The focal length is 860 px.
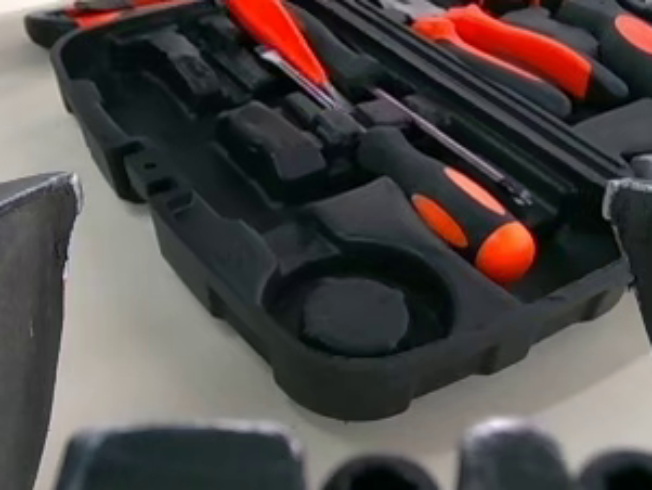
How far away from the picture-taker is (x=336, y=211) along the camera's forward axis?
0.976ft

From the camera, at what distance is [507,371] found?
27.4cm

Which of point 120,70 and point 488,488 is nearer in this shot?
point 488,488

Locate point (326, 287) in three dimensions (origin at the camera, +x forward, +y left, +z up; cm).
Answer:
(27.5, 0.0, -1.3)

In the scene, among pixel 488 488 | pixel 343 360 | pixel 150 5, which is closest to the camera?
pixel 488 488

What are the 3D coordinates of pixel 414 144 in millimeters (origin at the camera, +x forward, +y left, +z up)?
(338, -35, 40)

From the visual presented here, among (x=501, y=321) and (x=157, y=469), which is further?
(x=501, y=321)

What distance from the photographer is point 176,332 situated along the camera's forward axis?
0.913ft

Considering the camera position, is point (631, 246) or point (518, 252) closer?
point (631, 246)

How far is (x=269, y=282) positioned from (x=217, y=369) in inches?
1.21

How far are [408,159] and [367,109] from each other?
41mm

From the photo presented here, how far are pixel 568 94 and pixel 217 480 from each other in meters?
0.358

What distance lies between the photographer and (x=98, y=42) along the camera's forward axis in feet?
1.263

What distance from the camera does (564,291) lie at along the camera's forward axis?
0.858 ft

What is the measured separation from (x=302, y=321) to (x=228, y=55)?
0.560 ft

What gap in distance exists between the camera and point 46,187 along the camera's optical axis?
91mm

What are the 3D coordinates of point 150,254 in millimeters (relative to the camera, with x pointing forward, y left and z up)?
(307, 62, -3)

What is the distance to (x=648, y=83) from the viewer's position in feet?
1.217

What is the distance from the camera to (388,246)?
0.286m

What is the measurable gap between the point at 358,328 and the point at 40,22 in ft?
0.846

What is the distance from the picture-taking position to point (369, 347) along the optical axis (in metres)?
0.256

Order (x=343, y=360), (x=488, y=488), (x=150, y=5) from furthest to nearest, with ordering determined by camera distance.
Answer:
1. (x=150, y=5)
2. (x=343, y=360)
3. (x=488, y=488)

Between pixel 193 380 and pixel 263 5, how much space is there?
0.190 meters
